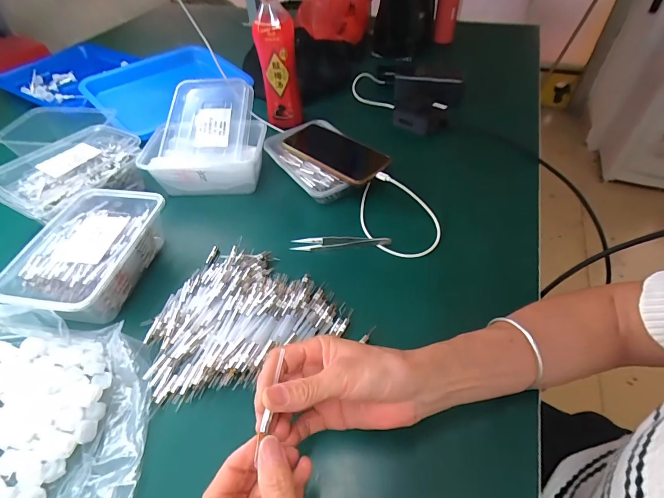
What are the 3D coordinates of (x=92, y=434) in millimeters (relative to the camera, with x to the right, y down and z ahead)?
(-212, 164, 324)

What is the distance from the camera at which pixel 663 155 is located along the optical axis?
1.556m

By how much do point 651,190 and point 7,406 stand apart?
2.240m

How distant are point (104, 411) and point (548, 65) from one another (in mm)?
2708

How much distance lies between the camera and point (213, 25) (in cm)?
108.0

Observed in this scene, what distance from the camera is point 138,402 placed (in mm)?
339

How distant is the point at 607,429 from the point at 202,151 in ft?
2.108

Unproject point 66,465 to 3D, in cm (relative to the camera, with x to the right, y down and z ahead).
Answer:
(-22.5, 18.3, 31.1)

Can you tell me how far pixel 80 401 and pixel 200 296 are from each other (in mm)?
139

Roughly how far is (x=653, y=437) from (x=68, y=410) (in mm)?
460

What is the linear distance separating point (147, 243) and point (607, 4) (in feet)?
8.293

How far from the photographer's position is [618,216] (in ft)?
5.519

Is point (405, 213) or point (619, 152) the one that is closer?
point (405, 213)

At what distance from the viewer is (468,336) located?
0.307 m

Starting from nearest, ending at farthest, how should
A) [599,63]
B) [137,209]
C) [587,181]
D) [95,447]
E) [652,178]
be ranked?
[95,447] → [137,209] → [652,178] → [587,181] → [599,63]

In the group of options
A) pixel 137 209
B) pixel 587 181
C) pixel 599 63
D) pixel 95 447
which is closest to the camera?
pixel 95 447

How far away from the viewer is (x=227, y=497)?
229mm

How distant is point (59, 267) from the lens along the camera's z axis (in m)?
0.390

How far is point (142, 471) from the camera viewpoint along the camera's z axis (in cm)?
30.4

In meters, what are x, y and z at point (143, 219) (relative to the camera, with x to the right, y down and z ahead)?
(-0.224, -0.035, 0.432)

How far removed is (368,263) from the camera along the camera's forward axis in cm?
44.2

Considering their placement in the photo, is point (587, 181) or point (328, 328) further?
point (587, 181)

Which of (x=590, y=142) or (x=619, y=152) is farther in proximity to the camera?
(x=590, y=142)
